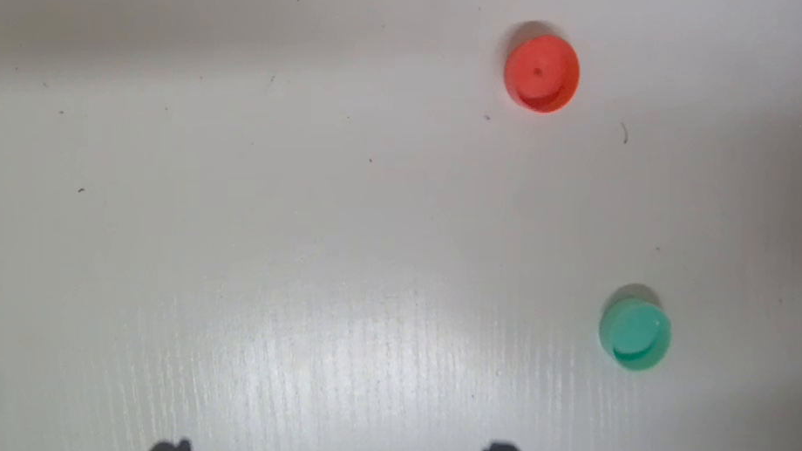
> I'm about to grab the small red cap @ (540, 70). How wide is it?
about 27 mm
